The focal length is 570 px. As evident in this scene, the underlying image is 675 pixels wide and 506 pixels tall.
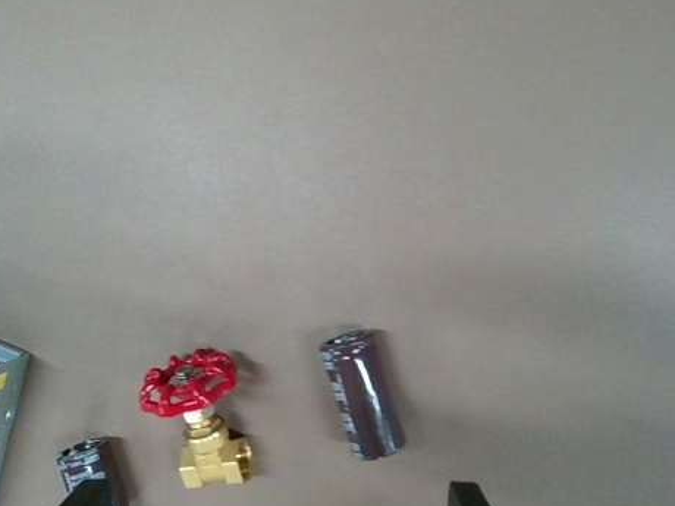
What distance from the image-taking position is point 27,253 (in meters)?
0.325

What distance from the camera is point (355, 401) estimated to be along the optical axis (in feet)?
0.918

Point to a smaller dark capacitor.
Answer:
(94, 475)

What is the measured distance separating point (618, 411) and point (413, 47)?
211 mm

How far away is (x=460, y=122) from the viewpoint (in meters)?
0.291

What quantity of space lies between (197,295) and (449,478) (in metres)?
0.171

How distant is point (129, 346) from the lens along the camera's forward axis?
320 millimetres

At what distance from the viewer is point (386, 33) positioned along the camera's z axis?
0.961 feet

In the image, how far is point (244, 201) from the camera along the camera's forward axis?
12.07 inches

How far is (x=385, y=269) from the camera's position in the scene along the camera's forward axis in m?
0.299

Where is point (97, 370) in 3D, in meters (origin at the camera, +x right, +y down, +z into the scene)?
(-0.141, 0.069, 0.324)

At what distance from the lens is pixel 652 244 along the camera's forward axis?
0.928 ft

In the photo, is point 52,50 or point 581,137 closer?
point 581,137

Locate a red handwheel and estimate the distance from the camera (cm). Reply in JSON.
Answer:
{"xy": [191, 393], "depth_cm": 27.1}

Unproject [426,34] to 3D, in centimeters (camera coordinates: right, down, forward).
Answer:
(4.3, -10.7, 29.1)

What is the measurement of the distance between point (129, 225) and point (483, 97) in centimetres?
19.9

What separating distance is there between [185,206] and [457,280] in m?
0.151

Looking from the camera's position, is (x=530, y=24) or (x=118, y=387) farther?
(x=118, y=387)
